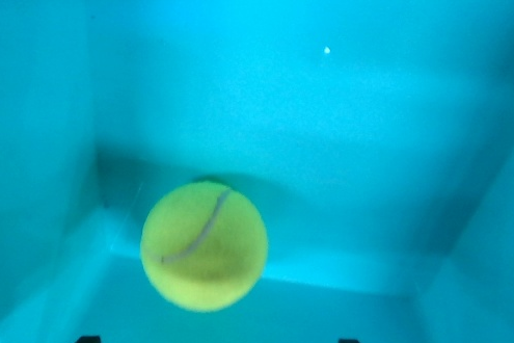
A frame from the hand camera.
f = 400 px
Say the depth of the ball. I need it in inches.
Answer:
About 8 inches
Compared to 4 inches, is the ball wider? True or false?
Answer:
False
